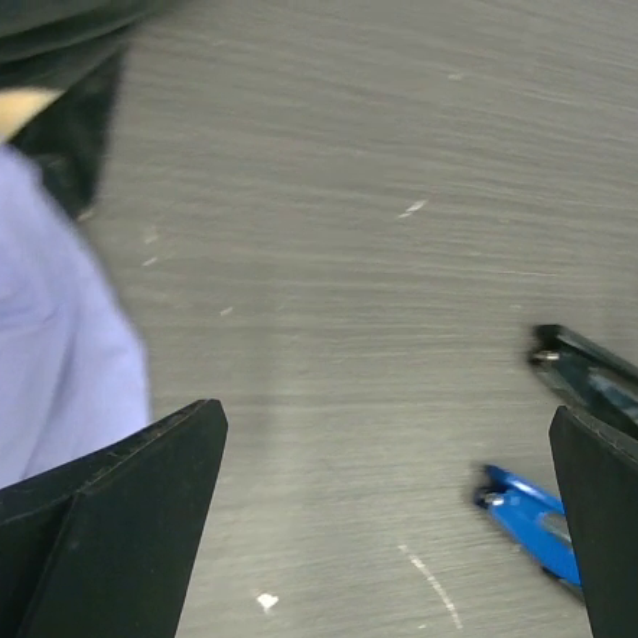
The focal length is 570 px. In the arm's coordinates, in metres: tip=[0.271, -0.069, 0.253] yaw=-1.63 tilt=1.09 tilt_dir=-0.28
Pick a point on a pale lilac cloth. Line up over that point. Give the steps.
Pale lilac cloth: pixel (39, 364)
Spot straight below the gripper: (248, 429)
Gap right in the image ≈ -0.116 m
Gap up in the image ≈ 0.032 m
Image right, in the arm's axes = (cos(yaw), sin(yaw)) = (cos(-1.63), sin(-1.63)) = (-0.059, -0.998)
Image up, in the arm's axes = (-sin(yaw), cos(yaw)) = (0.998, -0.059)
Move = gap right · image right + gap up · image up = -0.116 · (-0.059, -0.998) + 0.032 · (0.998, -0.059) = (0.039, 0.114) m
New position = tip + move = (0.271, -0.069) + (0.039, 0.114) = (0.310, 0.045) m
Length of the move = √(0.039² + 0.114²) = 0.120 m
Lined up before the move (within 0.02 m)? 0.120 ≥ 0.02, so no
